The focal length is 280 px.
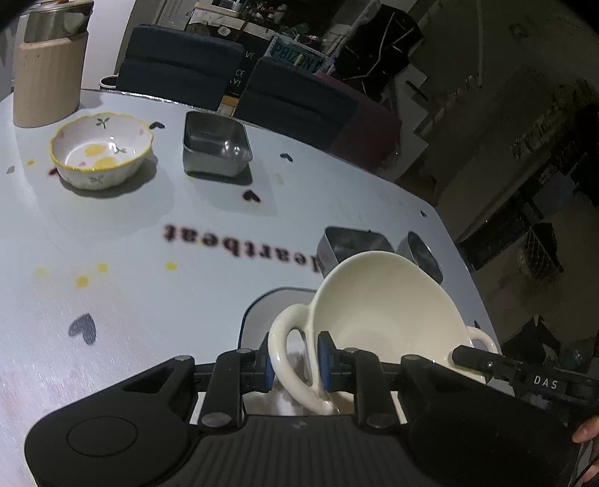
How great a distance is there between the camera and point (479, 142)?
236.2cm

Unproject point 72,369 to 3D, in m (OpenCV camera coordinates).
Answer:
(-0.192, 0.081, 0.170)

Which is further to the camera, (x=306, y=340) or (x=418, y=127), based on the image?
(x=418, y=127)

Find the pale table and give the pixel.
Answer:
(150, 262)

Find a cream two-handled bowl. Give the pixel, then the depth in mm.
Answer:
(378, 311), 218 mm

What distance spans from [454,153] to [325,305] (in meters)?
3.20

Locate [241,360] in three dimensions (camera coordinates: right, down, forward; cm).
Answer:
(-2.2, 3.2, 10.1)

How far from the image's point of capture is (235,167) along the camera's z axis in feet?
1.23

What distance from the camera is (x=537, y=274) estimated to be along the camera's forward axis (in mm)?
1352

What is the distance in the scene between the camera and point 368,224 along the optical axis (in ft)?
1.72

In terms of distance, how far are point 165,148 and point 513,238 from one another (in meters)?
2.79

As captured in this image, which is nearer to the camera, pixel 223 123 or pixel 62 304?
pixel 62 304

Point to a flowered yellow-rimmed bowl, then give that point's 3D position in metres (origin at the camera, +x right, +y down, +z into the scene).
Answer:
(101, 150), at (-0.279, -0.175, 0.295)

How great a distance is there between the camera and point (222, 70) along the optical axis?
68.0 centimetres

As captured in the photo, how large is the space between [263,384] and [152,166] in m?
0.37

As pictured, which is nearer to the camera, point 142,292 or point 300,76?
point 142,292

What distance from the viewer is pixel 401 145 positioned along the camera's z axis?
217.9cm

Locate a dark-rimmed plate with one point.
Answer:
(262, 311)

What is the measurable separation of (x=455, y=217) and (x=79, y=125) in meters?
3.11

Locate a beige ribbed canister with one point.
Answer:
(47, 75)

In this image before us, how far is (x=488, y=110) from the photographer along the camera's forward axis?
2.12 meters

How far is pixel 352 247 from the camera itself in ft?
1.38
